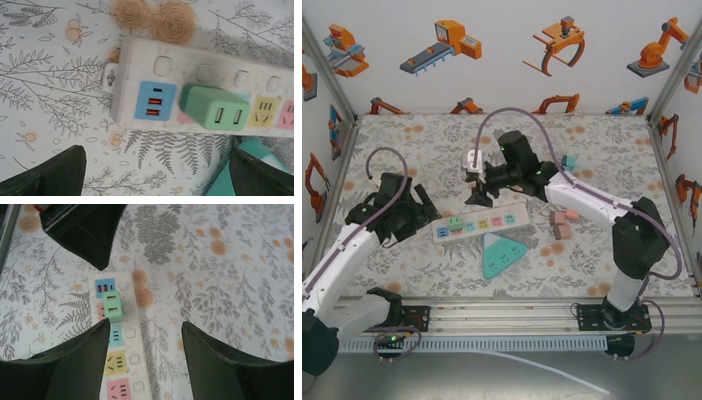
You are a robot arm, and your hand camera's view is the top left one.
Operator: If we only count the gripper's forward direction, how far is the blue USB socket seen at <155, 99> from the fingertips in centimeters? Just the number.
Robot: 8
